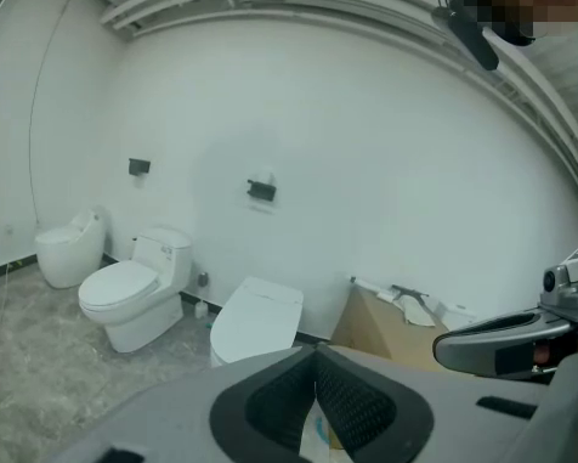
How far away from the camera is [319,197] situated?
1168 mm

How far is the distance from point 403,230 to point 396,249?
0.14 meters

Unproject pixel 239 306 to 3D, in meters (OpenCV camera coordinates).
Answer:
(-0.255, 0.374, 0.860)

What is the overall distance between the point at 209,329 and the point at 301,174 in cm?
128.7

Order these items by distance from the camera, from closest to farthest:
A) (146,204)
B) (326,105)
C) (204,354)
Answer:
(204,354) < (326,105) < (146,204)

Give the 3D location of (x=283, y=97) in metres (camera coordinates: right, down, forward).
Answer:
(-0.052, -0.905, 1.123)

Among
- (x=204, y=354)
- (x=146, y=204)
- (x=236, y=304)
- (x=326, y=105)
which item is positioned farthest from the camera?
(x=146, y=204)

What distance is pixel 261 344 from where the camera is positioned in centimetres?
65.8

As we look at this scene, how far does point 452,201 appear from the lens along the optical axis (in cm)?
101.5

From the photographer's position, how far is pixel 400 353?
0.50m

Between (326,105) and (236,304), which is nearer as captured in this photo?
(236,304)

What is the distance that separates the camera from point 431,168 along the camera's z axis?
102.1cm

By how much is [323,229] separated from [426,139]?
96.3cm

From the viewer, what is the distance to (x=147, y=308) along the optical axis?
87.3cm

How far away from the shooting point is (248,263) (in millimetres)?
1291

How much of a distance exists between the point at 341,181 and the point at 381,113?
55.2 cm

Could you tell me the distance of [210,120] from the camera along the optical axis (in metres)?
1.22

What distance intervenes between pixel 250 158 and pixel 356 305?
1171 millimetres

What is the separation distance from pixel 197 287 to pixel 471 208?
2245mm

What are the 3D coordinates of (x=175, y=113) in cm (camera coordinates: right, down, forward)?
(-90.1, -94.8, 124.8)

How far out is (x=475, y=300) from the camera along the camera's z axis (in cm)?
104.2

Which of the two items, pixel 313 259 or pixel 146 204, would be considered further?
pixel 146 204
